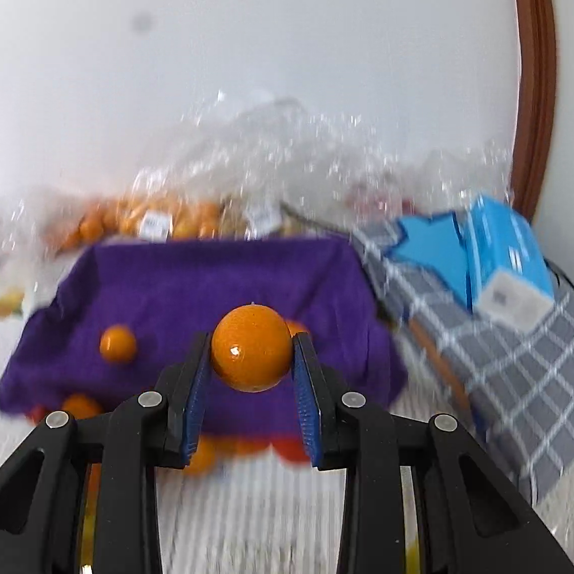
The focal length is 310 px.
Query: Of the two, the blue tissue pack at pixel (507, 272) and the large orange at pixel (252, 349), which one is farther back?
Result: The blue tissue pack.
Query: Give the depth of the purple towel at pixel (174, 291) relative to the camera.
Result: Approx. 34.5 centimetres.
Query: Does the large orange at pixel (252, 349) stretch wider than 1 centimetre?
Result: Yes.
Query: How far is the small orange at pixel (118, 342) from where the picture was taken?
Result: Approx. 25.3 centimetres.
